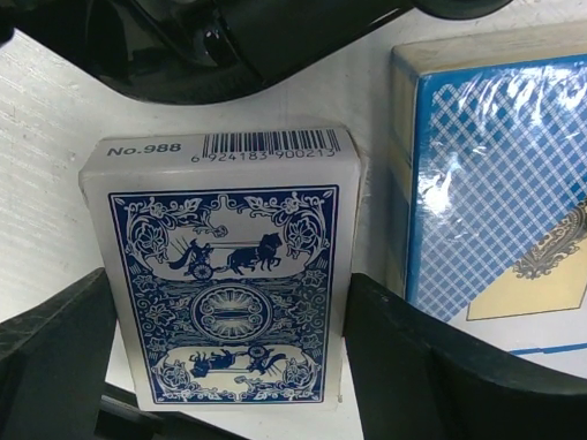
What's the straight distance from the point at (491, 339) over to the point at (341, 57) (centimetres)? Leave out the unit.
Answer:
9.1
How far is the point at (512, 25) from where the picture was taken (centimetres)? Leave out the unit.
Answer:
12.2
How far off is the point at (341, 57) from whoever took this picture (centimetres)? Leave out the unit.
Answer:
12.1
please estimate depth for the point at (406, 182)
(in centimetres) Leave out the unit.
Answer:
12.3
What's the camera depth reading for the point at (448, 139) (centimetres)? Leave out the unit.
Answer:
11.3
